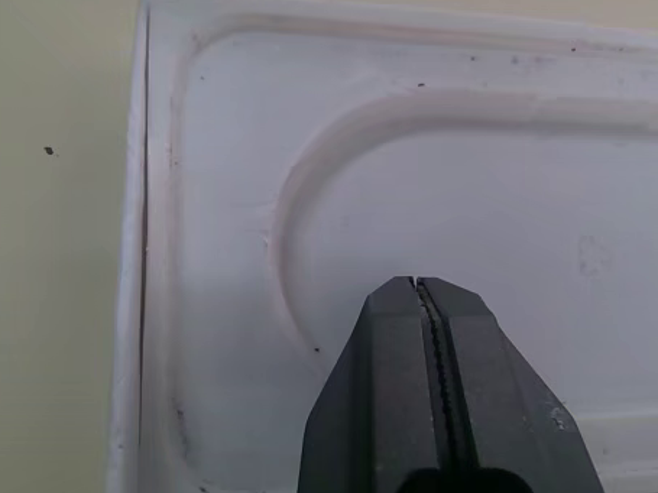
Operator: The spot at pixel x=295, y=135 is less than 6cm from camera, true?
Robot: No.
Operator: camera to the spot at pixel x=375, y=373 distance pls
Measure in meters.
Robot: 0.07m.
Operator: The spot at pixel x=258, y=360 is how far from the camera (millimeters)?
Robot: 95mm.
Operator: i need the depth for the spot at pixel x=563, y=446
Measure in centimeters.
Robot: 6cm.
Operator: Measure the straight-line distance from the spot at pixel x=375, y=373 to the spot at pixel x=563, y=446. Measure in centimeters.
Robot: 2cm.
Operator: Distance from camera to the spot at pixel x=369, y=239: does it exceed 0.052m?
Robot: Yes.
